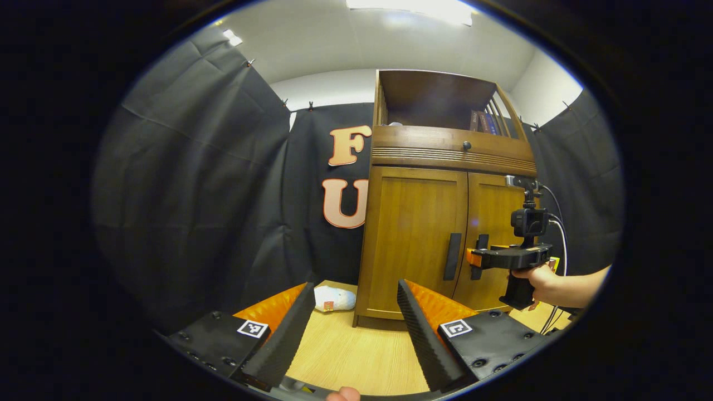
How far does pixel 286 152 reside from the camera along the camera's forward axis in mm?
1127

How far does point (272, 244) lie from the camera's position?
965 millimetres

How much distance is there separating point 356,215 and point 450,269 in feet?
2.23

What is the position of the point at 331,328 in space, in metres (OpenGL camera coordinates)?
(-0.083, -0.520, -0.497)

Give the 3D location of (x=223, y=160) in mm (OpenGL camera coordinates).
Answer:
(-641, 239, -673)

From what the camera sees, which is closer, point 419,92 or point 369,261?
point 369,261

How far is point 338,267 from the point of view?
1.03m

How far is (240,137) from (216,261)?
74.0 cm

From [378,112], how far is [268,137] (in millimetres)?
752

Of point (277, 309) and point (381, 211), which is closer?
point (277, 309)

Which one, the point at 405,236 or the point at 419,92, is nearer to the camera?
the point at 405,236

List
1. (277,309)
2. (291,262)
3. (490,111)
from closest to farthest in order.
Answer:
1. (277,309)
2. (490,111)
3. (291,262)

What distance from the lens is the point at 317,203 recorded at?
43.19 inches

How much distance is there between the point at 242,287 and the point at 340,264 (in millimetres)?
622

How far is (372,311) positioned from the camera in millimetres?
462

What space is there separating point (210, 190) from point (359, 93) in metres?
1.46

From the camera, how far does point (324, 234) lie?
1.07 meters

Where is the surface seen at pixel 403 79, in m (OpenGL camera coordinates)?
(0.235, 0.680, -0.645)

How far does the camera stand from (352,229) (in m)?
1.03

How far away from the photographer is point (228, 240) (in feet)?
2.37

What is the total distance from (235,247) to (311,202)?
22.30 inches

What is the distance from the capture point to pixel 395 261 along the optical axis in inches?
17.91

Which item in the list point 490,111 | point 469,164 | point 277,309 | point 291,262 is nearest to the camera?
point 277,309
